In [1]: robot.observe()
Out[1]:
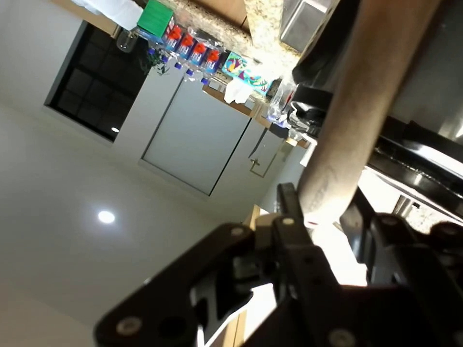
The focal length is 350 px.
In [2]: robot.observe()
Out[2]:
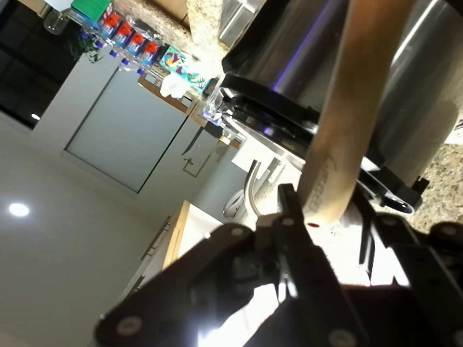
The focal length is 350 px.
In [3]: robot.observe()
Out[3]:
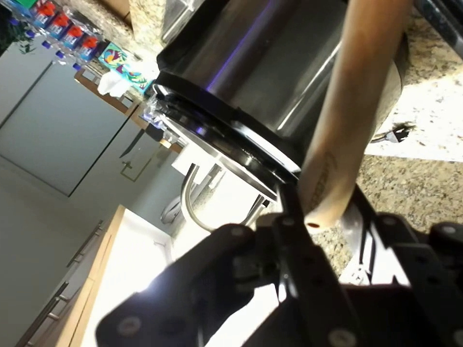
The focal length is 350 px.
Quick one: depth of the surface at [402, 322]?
0.08 meters
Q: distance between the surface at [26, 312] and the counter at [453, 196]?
5.07 meters
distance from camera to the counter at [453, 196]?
0.47 meters
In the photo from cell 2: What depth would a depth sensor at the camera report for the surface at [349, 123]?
0.14 meters
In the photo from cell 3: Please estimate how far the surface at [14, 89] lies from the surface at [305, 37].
5.29 meters
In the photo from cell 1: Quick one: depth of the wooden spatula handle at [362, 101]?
0.13 meters
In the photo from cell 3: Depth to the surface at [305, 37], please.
0.31 meters
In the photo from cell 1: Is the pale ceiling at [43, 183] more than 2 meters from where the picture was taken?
Yep
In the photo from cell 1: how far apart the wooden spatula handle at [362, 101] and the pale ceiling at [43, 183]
5.36 meters
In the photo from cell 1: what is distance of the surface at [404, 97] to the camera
0.23 meters
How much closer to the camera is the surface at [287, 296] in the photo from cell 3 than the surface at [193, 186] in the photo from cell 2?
5.16 meters
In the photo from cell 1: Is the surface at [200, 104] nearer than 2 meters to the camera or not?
Nope
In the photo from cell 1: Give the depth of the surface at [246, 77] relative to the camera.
1.60 meters
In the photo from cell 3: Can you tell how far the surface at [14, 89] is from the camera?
4.70 meters
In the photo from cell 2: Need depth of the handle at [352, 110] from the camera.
0.14 meters
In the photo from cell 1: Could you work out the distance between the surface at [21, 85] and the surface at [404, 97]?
6.17 meters
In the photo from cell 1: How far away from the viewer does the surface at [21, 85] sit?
5.38 meters
